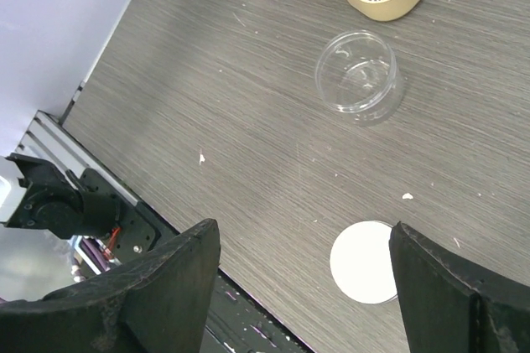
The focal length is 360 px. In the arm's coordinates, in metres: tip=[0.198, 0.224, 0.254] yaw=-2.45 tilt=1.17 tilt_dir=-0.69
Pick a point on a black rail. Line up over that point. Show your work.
Black rail: pixel (236, 315)
Where the gripper would land: (403, 259)
Offset right in the image ≈ -0.198 m
Offset up in the image ≈ -0.059 m
Image right, in the arm's axes = (cos(yaw), sin(yaw)) = (cos(-2.45), sin(-2.45)) = (-0.770, -0.638)
Image up, in the arm's axes = (-sin(yaw), cos(yaw)) = (0.638, -0.770)
Move = offset right × image right + offset up × image up = -0.198 × (-0.770, -0.638) + (-0.059) × (0.638, -0.770) = (0.115, 0.172) m
Target = tip + move = (0.198, 0.224) + (0.115, 0.172) = (0.313, 0.396) m
Distance to move = √(0.115² + 0.172²) = 0.207 m
Lined up to begin with (within 0.02 m)? 0.207 ≥ 0.02, so no
